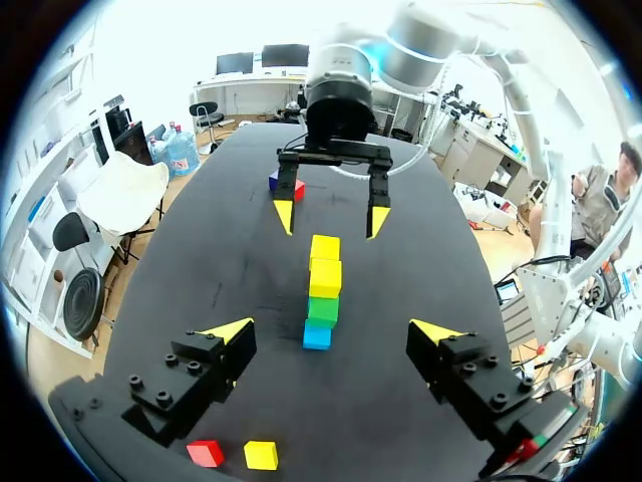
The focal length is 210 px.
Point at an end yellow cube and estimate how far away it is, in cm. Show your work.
Pixel: (326, 246)
Edges: (311, 251), (339, 253)
Span in the image = √((339 − 311)² + (253 − 251)²) = 28 px
Physical span ≈ 3.0 cm
Depth = focal length × physical span ÷ span in the image = 210 × 3.0 ÷ 28 = 22.5 cm
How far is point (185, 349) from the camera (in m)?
0.059
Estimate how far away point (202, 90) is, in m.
2.098
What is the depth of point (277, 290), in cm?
28.4
